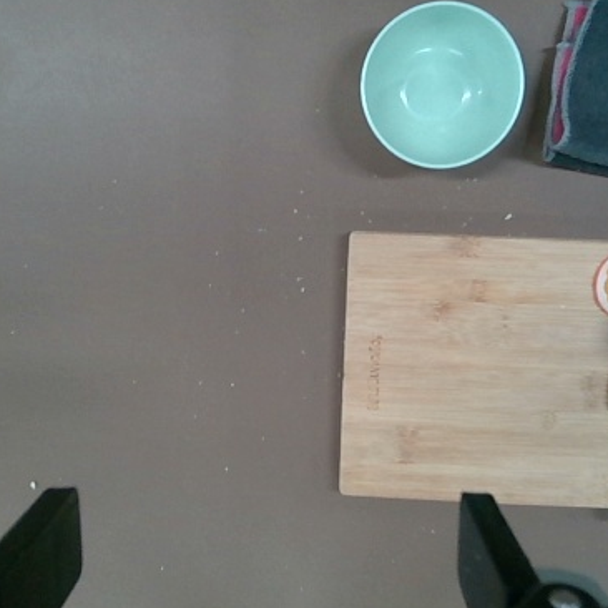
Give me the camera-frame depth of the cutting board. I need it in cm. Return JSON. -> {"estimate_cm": 54.6}
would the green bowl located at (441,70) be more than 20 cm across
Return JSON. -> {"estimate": false}
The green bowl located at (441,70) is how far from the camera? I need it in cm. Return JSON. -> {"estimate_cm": 50.7}
